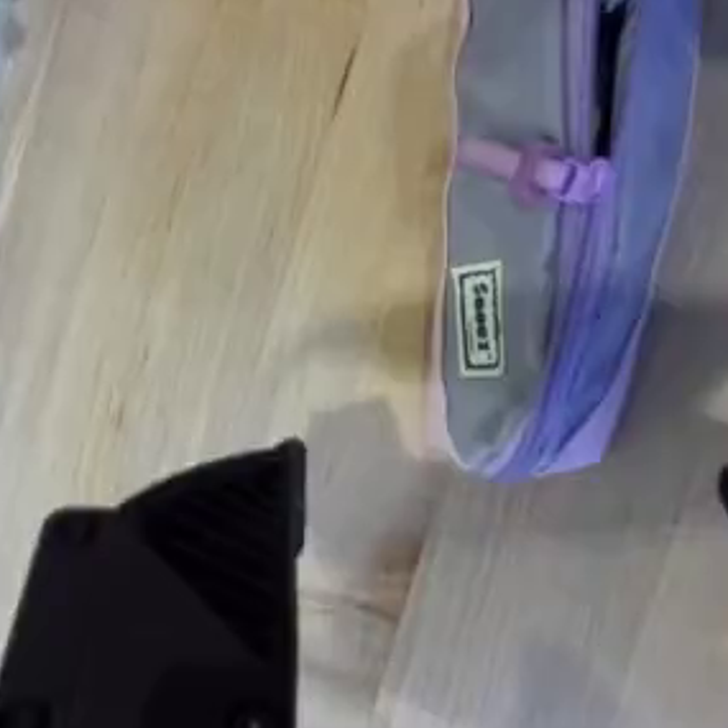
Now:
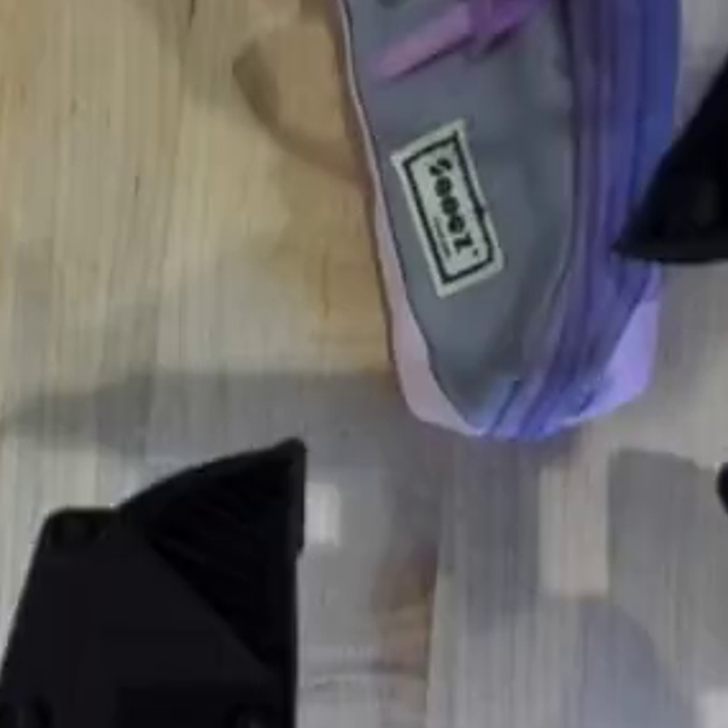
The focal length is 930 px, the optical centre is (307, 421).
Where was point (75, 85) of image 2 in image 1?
[244, 152]
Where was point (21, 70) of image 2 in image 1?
[210, 135]
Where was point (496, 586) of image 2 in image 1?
[462, 572]
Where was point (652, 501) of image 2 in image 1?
[592, 540]
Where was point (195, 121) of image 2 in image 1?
[321, 193]
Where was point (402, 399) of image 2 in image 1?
[425, 429]
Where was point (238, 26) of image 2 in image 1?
[367, 127]
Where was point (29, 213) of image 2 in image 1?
[195, 239]
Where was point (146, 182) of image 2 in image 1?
[279, 232]
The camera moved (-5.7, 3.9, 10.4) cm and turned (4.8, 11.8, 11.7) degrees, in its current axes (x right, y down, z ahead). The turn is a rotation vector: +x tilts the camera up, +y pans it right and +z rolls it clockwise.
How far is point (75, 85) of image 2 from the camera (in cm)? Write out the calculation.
In image 1: (244, 152)
Lens distortion: small
Corrected for the turn = (244, 152) rotated by (-4.8, -11.8, -11.7) degrees = (3, 263)
Disparity in y = 263 − 85 = 178 px
Pixels from centre = 263 − 421 = -158 px
Depth = (focal length × move down − pixels from centre × move ahead) / disparity = (930 × 3.9 − (-158) × 10.4) / 178 = (3627 − (-1643.2)) / 178 = 5270.2 / 178 = 29.6 cm
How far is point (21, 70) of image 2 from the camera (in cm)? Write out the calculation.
In image 1: (210, 135)
Lens distortion: small
Corrected for the turn = (210, 135) rotated by (-4.8, -11.8, -11.7) degrees = (-36, 252)
Disparity in y = 252 − 70 = 182 px
Pixels from centre = 252 − 421 = -169 px
Depth = (focal length × move down − pixels from centre × move ahead) / disparity = (930 × 3.9 − (-169) × 10.4) / 182 = (3627 − (-1757.6)) / 182 = 5384.6 / 182 = 29.6 cm
